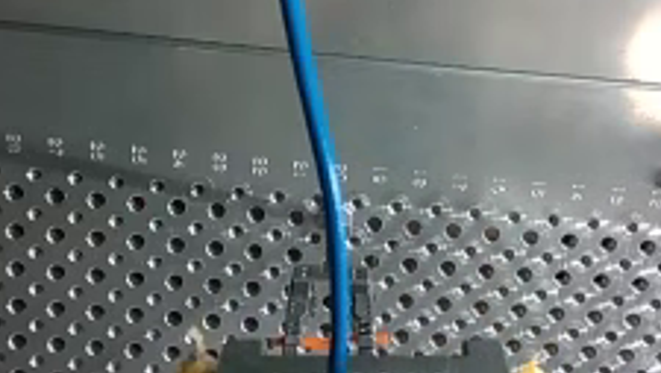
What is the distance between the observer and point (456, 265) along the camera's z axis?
0.451m

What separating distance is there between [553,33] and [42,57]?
9.55 inches

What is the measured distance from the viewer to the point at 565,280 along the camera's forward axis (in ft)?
1.497

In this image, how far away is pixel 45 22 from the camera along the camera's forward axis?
0.428 metres

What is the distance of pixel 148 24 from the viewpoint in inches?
16.82

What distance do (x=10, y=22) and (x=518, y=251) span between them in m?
0.270

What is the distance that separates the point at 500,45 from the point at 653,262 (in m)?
0.138

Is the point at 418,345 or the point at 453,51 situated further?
the point at 418,345

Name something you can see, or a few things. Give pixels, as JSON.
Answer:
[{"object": "blue cable", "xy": [309, 80]}]

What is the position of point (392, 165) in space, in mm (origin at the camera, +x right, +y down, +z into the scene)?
(31, -10, 441)

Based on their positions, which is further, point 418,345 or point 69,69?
point 418,345

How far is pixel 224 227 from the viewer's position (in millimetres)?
448

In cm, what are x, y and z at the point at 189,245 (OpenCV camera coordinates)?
(-7.2, 3.0, 45.0)

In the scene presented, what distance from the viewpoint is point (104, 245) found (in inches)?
17.76

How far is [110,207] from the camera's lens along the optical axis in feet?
1.466

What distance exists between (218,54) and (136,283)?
12.5 centimetres

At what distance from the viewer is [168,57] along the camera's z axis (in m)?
0.431
